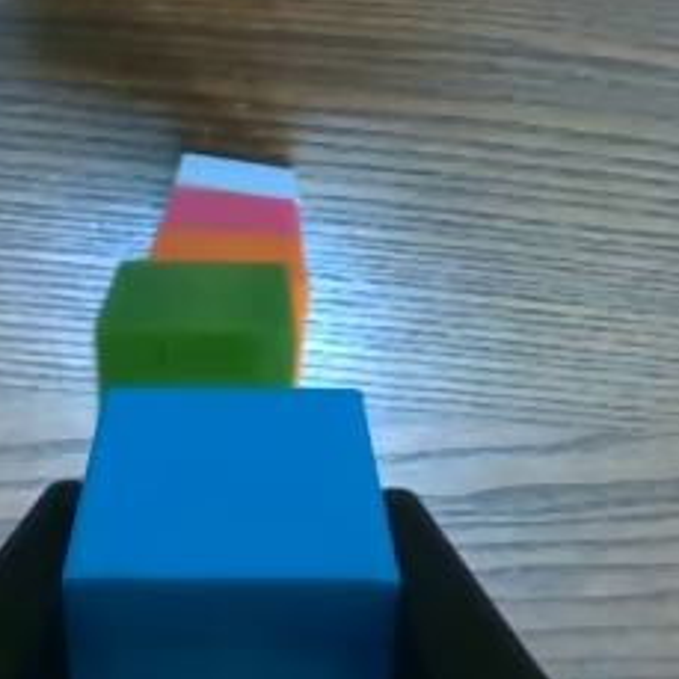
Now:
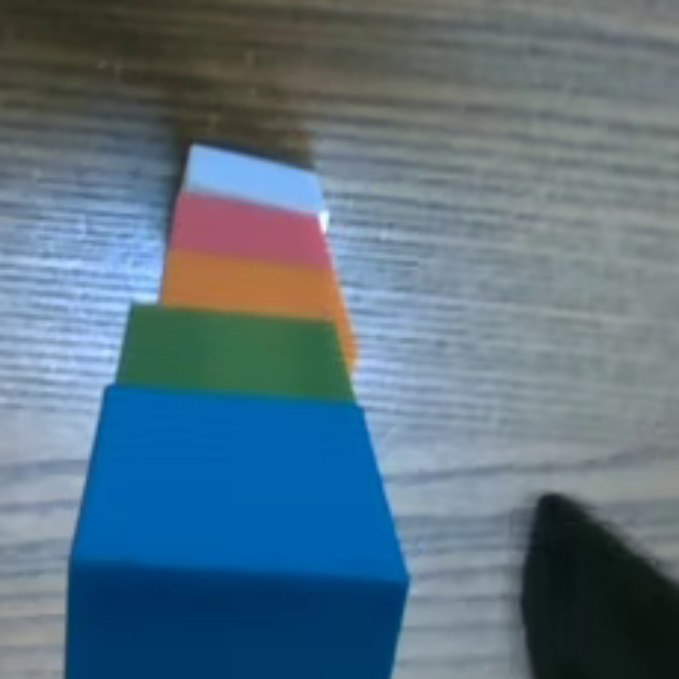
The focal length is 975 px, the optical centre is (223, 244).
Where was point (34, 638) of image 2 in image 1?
hidden
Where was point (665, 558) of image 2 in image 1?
[632, 539]
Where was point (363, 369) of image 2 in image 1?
[344, 355]
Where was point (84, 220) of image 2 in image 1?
[95, 220]
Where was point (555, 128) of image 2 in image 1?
[509, 135]
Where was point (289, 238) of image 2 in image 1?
[266, 220]
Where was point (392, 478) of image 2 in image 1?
[379, 462]
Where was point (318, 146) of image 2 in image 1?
[299, 153]
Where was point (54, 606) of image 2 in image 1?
hidden
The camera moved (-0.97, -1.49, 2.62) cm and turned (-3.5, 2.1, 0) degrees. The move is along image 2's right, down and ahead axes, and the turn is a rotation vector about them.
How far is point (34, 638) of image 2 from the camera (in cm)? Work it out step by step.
Same point in image 1: hidden, so can't triangulate
Estimated depth: about 23.4 cm
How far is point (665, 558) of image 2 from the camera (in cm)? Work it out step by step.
Same point in image 1: (632, 539)
Lens distortion: small
Corrected for the turn = (632, 539) rotated by (3.5, -2.1, 0) degrees = (584, 471)
Parallax in y = 471 - 558 = -87 px
Pixels from centre = 471 - 244 = 227 px
Depth = (focal length * move down - pixels from centre * move ahead) / parallax = (975 * (-1.49) - 227 * 2.62) / (-87) = (-1452.75 - 594.74) / (-87) = -2047.49 / (-87) = 23.5 cm
